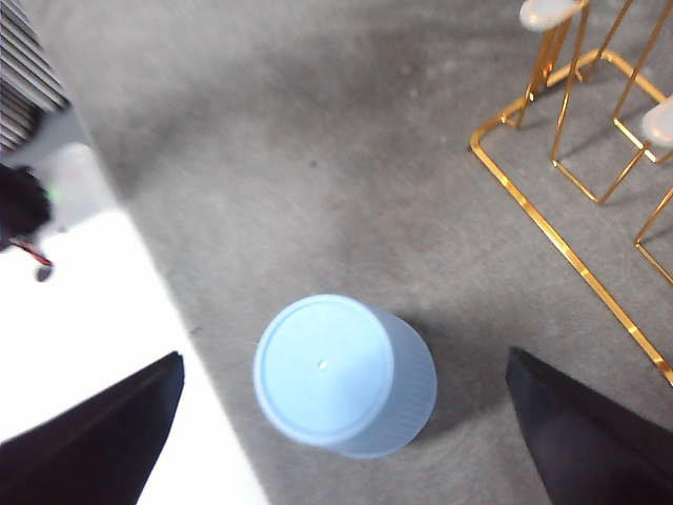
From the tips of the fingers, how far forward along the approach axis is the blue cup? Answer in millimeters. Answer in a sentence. Counting only the direction the gripper points, the blue cup is ahead of the jaw tips by 49 millimeters.
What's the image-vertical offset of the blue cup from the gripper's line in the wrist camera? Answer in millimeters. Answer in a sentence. From the hand camera's perspective, the blue cup is offset from the gripper centerline by 39 millimeters down.
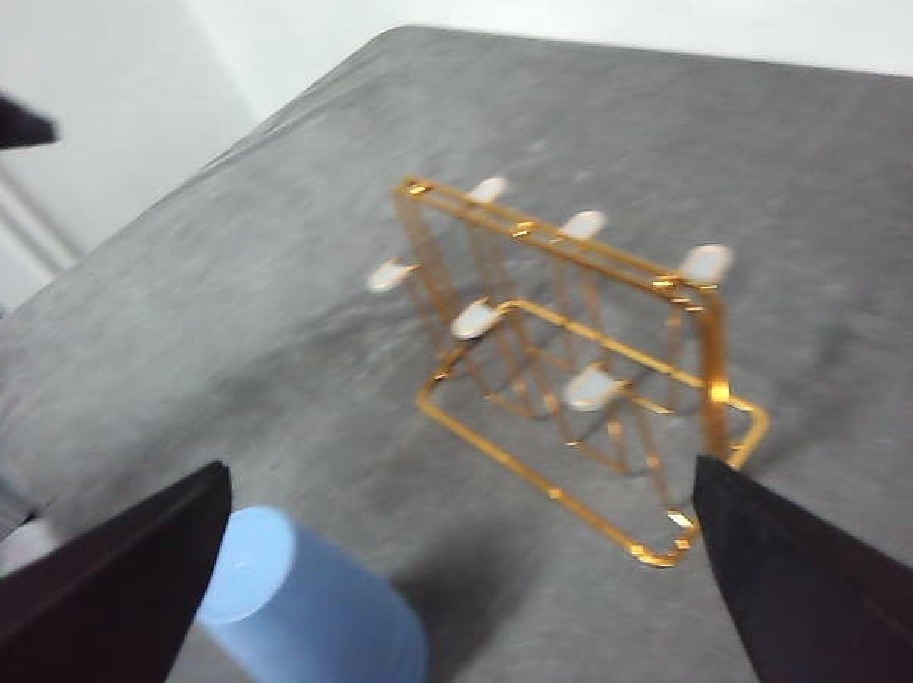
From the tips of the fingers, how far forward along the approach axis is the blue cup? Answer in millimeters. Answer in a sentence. Counting only the direction the gripper points, the blue cup is ahead of the jaw tips by 141 millimeters.
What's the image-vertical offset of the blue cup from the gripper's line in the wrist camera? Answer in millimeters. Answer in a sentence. From the hand camera's perspective, the blue cup is offset from the gripper centerline by 165 millimeters down.
